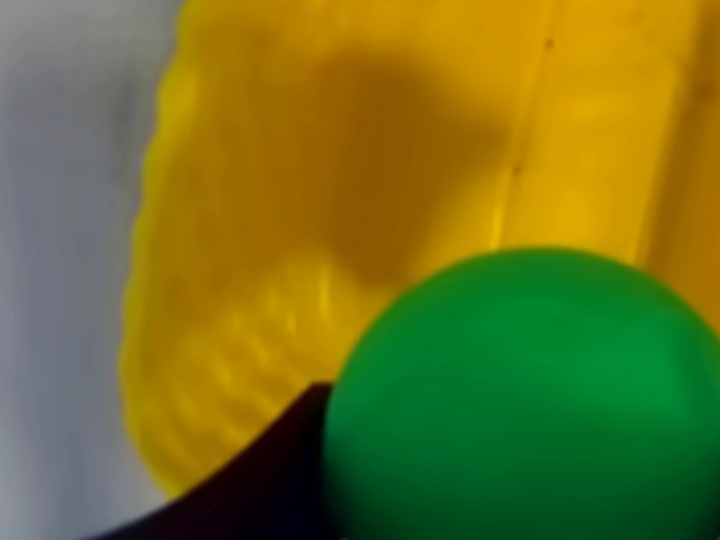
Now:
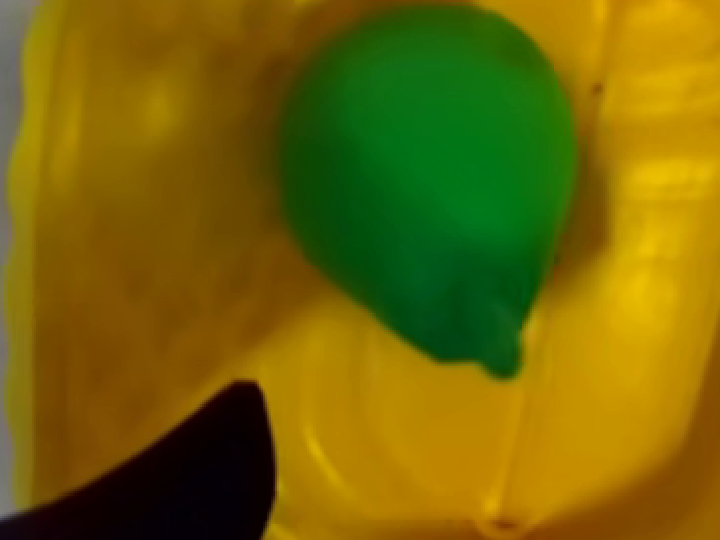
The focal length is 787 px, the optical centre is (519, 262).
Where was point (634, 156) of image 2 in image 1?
[577, 95]
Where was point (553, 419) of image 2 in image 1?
hidden
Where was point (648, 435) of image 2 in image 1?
hidden
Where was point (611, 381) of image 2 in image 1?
hidden
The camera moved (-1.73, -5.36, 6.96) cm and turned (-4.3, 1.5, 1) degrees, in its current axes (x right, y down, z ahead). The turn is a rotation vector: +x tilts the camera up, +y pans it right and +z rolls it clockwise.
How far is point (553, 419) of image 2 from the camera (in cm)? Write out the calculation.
Same point in image 1: hidden, so can't triangulate
Estimated depth ≈ 21.9 cm
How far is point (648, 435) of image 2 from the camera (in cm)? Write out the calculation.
Same point in image 1: hidden, so can't triangulate
Estimated depth ≈ 22.3 cm
